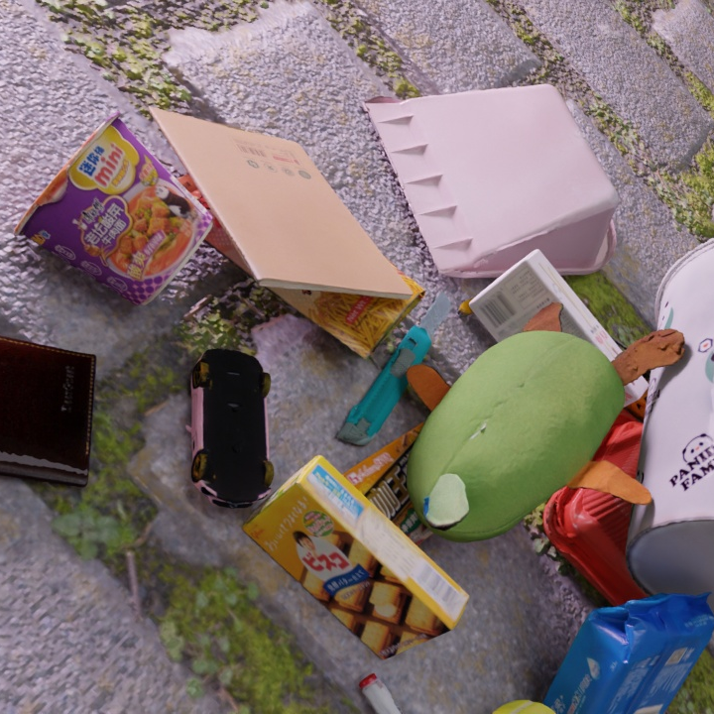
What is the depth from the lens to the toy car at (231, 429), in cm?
63.4
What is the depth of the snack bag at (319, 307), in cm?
74.6
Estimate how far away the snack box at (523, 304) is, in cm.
81.0
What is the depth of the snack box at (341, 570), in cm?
60.9
